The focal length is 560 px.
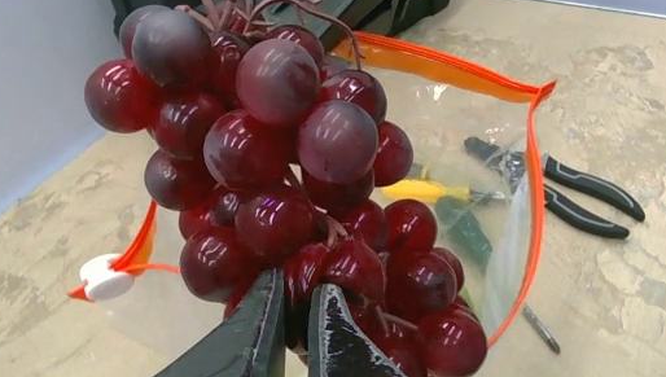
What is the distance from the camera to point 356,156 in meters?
0.134

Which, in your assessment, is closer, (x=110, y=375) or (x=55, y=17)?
(x=110, y=375)

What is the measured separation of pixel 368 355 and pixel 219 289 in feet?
0.217

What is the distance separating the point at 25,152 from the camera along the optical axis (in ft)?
2.128

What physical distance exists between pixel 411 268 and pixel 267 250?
1.74 inches

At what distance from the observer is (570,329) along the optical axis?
1.352ft

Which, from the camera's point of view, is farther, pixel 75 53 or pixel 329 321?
pixel 75 53

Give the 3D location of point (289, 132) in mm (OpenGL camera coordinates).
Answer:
(-11, 14, -145)

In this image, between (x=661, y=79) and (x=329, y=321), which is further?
(x=661, y=79)

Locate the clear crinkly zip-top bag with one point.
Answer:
[448,128]

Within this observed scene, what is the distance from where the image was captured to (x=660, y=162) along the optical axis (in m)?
0.512

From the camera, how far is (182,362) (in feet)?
0.279

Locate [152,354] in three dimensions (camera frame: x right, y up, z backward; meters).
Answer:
(-0.149, -0.136, -0.456)

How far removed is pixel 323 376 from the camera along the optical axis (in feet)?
0.266

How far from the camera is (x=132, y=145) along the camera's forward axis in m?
0.673

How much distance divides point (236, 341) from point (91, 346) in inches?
17.10

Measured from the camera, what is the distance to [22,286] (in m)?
0.536

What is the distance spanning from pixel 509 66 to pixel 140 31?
58.3 cm
